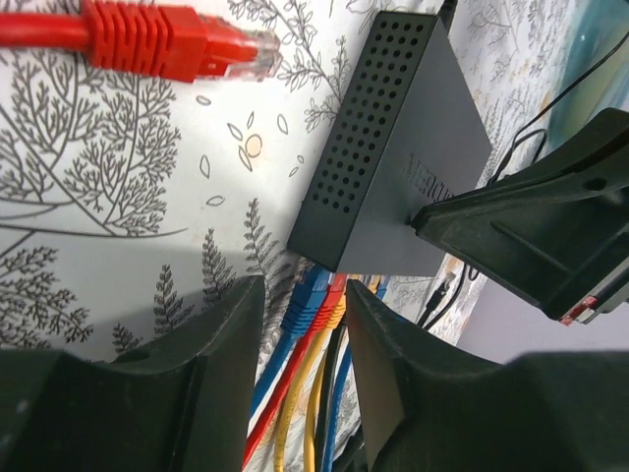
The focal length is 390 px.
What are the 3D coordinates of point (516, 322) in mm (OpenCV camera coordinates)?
(409, 160, 745)

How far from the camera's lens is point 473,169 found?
24.2 centimetres

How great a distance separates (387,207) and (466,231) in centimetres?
4.9

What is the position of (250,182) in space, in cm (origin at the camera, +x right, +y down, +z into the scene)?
(-1.9, -1.9, 12.8)

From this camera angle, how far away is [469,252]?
0.191m

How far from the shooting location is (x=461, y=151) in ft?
0.692

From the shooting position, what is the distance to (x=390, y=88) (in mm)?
140

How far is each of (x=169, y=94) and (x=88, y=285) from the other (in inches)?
2.03

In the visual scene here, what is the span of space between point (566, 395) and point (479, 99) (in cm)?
29.9

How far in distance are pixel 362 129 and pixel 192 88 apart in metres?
0.068

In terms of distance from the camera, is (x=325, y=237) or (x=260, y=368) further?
(x=260, y=368)

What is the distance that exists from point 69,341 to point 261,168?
2.95 inches

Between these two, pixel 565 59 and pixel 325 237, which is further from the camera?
pixel 565 59

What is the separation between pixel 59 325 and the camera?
0.094 m

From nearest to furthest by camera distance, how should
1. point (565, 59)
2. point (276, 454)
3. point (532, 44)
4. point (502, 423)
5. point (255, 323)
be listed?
point (502, 423)
point (255, 323)
point (276, 454)
point (532, 44)
point (565, 59)

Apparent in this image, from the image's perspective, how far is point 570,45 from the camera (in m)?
0.494

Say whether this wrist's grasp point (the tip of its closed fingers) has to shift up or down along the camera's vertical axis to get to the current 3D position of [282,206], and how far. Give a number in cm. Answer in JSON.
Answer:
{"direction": "up", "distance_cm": 3.0}

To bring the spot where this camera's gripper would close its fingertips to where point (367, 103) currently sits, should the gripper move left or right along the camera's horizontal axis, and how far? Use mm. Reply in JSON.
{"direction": "right", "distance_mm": 24}

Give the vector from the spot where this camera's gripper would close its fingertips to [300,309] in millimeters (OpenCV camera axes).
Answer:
(-1, 11, 9)

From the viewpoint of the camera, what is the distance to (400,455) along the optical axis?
0.069 metres

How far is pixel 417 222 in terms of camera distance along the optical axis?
18.9 cm

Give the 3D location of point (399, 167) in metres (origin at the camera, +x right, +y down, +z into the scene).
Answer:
(0.038, -0.029, 0.157)

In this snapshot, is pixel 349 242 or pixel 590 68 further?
pixel 590 68

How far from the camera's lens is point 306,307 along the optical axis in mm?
158

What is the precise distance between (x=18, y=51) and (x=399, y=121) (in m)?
0.113

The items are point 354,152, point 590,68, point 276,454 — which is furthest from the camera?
point 590,68

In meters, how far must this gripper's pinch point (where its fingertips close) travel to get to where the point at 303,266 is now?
0.025
